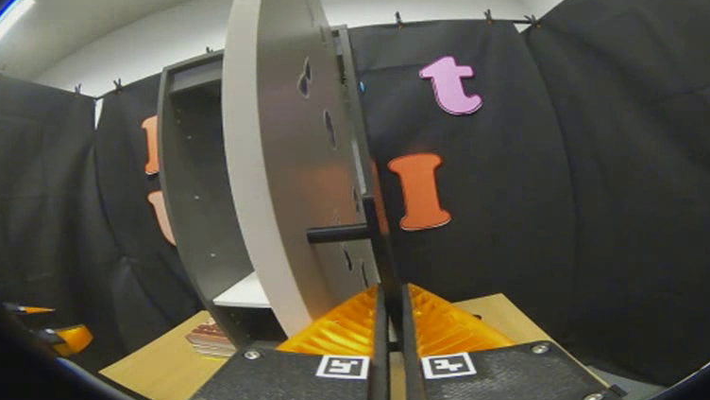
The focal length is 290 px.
Is point (225,223) or is point (434,222) the farther one from the camera?
point (434,222)

Find the distance between point (225,223) and point (539,165).
about 1.056 metres

Which is further into the scene, point (245,364) or point (540,140)?
point (540,140)

how far is point (434,222) from point (382,6) in real life
about 1.096 metres

how far is point (539,214) from point (540,140) in real life
about 0.315 metres

Need depth of point (382,6) from the camera.
about 0.995 metres

